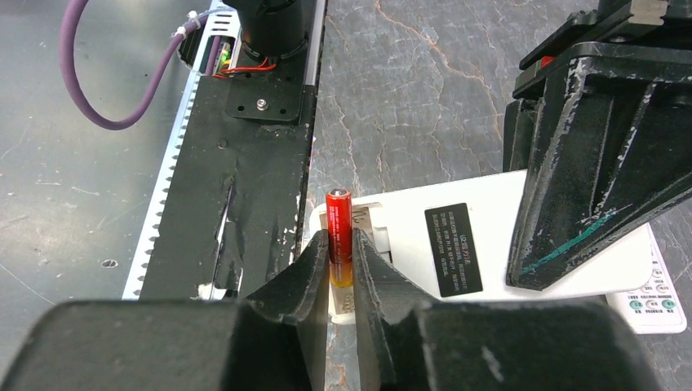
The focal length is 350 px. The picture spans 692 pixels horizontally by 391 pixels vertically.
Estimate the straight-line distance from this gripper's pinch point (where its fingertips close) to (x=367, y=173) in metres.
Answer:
0.179

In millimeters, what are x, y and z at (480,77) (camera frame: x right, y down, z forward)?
(145, -126, 373)

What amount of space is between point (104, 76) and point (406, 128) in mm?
307

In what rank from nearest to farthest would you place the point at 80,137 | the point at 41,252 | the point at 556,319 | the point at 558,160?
the point at 556,319, the point at 558,160, the point at 41,252, the point at 80,137

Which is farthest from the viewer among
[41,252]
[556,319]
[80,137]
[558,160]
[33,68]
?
[33,68]

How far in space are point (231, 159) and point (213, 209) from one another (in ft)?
0.164

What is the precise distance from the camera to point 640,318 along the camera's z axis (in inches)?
10.19

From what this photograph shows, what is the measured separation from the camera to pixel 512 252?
137 mm

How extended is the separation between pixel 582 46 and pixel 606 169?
43 millimetres

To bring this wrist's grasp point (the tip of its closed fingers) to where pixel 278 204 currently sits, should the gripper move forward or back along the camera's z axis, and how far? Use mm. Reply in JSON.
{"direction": "forward", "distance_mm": 156}

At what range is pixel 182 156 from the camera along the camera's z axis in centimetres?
31.7

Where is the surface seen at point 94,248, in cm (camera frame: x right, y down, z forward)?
(-20.3, 4.3, 28.3)

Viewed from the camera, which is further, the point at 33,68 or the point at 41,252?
the point at 33,68

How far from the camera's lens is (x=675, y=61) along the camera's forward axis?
107mm

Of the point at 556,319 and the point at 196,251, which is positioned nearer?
the point at 556,319

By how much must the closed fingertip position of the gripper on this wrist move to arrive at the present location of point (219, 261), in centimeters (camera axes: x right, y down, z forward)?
(-9.9, 3.5, 13.5)

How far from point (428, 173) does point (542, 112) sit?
199mm

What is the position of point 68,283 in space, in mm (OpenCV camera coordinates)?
(-215, 68, 271)

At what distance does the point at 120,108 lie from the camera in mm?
337

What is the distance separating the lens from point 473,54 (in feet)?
1.265

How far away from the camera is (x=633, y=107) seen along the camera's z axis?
115 millimetres

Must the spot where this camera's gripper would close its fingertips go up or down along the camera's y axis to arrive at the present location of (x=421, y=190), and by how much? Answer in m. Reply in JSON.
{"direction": "up", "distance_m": 0.020}

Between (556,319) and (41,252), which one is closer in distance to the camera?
(556,319)

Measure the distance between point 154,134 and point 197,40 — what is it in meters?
0.124

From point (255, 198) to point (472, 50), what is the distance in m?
0.285

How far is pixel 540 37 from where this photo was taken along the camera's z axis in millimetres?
400

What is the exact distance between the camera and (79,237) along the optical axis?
11.27 inches
